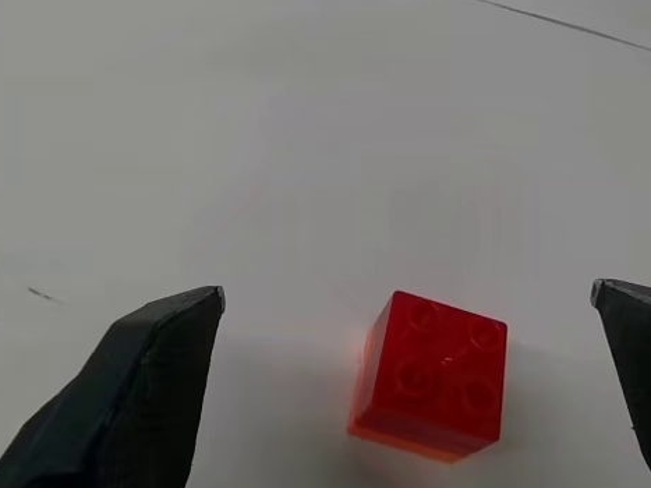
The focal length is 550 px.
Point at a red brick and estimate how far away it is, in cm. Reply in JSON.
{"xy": [430, 372], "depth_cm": 11.9}
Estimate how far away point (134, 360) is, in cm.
6.8
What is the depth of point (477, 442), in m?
0.118
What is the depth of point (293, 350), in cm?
14.3
